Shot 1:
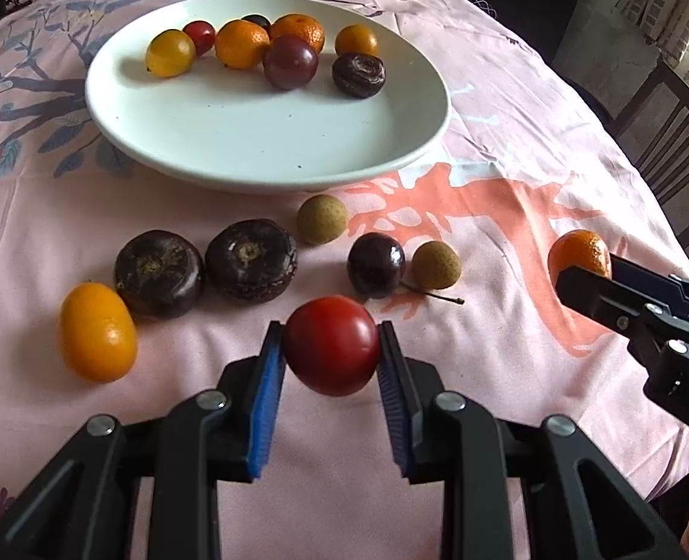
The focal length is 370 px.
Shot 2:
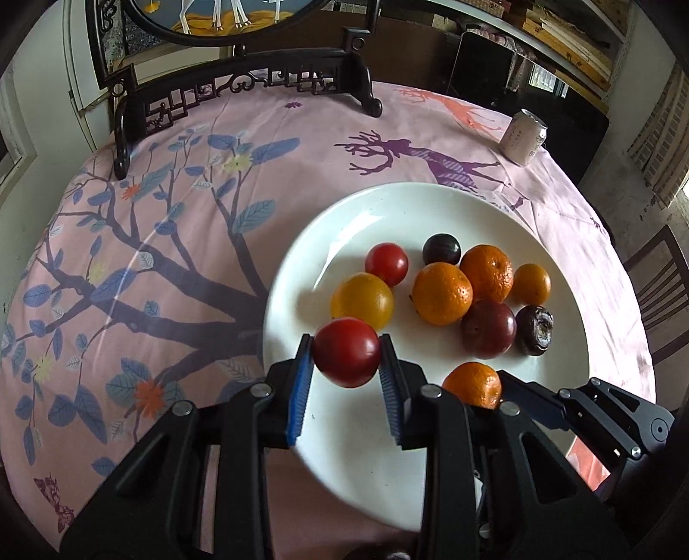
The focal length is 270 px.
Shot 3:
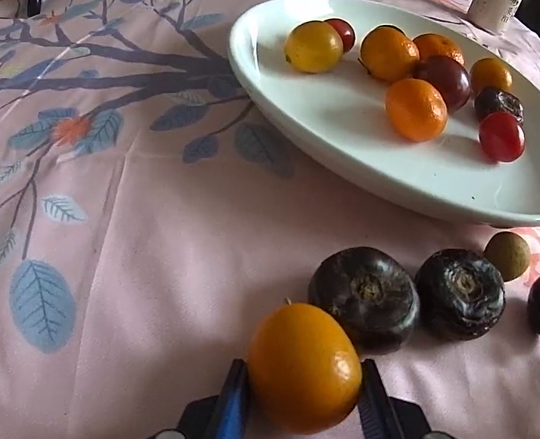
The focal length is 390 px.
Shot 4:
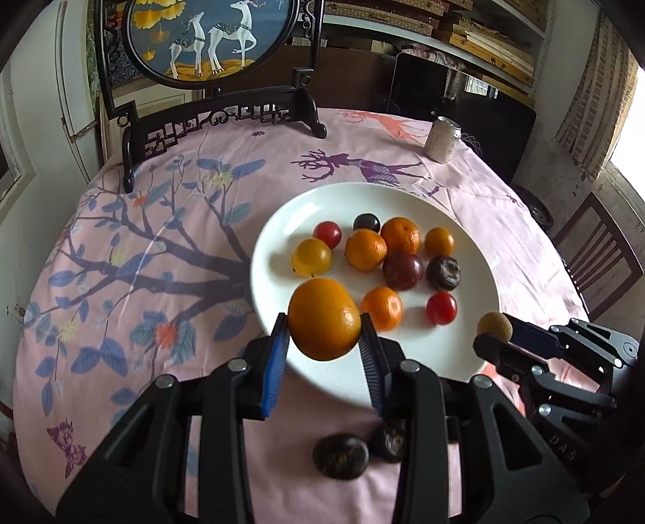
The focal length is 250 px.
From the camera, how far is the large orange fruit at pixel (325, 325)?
It's 0.102 m away.
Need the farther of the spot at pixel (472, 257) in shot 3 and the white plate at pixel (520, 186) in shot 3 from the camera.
My answer is the white plate at pixel (520, 186) in shot 3.
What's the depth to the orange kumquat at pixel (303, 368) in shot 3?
I'd estimate 0.098 m.
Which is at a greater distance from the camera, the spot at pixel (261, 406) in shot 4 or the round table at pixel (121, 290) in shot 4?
That would be the round table at pixel (121, 290) in shot 4.
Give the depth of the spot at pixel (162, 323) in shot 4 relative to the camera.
Close to 0.193 m.
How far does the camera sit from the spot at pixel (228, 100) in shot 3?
Looks like 0.223 m.
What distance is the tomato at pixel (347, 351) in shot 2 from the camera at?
0.105 m from the camera.
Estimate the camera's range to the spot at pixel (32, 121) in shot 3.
It's roughly 0.202 m from the lens.
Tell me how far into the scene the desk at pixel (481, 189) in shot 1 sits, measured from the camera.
Roughly 0.240 m.
